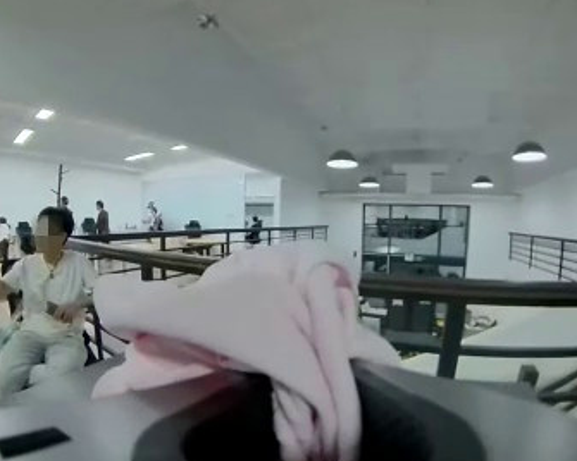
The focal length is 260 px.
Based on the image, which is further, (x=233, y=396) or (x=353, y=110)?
(x=353, y=110)

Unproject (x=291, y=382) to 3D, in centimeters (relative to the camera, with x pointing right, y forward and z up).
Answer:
(0.0, 8.2, -5.2)

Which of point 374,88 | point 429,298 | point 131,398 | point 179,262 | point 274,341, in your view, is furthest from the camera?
point 374,88

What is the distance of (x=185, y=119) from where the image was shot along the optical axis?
303.5 centimetres

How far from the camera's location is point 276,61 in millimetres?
3334

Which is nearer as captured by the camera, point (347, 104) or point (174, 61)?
point (174, 61)

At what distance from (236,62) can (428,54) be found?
103.59 inches

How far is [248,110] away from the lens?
3.76 meters

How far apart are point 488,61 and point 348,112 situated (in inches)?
97.12

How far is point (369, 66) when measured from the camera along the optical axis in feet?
10.83

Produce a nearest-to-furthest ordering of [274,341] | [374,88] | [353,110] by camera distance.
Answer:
[274,341], [374,88], [353,110]

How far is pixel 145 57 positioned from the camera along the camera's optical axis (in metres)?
2.36

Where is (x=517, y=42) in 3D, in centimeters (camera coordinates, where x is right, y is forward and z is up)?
(277.9, 208.7, 239.5)

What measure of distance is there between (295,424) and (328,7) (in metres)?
3.53

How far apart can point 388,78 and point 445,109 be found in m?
1.34

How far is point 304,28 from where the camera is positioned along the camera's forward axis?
273.5 cm

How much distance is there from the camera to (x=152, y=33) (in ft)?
7.53

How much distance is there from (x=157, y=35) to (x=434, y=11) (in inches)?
123.14

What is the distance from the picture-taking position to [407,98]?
3857 mm

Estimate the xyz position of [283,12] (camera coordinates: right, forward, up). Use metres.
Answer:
(-0.118, 2.514, 2.518)

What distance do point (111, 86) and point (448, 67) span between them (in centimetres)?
424.5

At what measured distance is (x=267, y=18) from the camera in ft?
8.50

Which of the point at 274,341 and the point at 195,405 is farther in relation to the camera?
the point at 274,341
